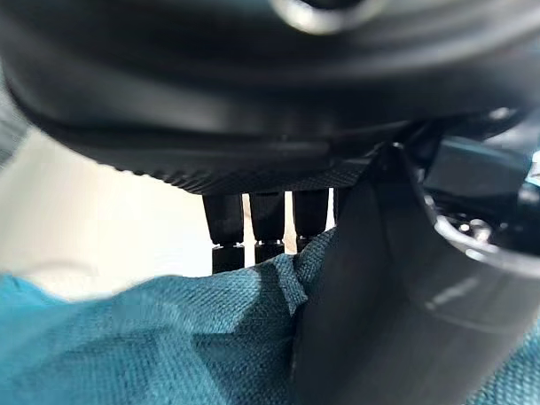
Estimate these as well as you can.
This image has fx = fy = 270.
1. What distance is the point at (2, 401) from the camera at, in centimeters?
Approximately 7 centimeters.
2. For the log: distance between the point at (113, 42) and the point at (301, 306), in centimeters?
Roughly 7 centimeters in a straight line.
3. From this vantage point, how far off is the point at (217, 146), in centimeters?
It's 7 centimeters away.
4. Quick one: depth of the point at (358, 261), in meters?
It's roughly 0.06 meters from the lens.
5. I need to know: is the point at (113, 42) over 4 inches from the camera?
nope
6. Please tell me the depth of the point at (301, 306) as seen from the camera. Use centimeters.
Close to 8 centimeters.
